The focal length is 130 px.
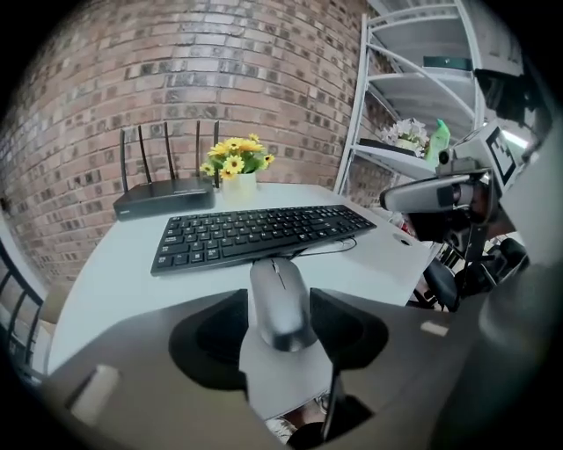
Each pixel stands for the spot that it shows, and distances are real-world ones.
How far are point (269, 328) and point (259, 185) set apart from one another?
510 mm

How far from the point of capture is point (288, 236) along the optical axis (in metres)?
0.201

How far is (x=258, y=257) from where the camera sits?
0.543 feet

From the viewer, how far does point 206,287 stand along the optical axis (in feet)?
0.436

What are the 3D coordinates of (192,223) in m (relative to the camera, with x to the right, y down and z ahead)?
(-0.141, -0.001, 0.188)

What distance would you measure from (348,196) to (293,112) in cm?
67.6

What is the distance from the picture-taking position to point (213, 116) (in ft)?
1.184

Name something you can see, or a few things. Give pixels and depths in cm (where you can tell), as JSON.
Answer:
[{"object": "bench", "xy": [106, 281]}, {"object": "mouse", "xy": [276, 288], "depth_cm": 11.9}, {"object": "keyboard", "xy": [255, 232], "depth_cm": 19.8}]

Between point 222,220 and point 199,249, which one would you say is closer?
point 199,249

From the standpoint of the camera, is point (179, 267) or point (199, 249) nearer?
point (179, 267)

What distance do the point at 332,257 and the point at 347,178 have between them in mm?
772

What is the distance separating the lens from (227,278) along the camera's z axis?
0.492ft

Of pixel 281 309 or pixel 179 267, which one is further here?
pixel 179 267

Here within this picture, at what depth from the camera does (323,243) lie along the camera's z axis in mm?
239

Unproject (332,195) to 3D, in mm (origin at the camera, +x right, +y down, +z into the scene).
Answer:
(239, -133, 573)

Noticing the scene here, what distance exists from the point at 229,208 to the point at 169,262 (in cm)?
20.8

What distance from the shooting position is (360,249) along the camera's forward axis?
0.241m

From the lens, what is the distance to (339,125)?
57.5 cm
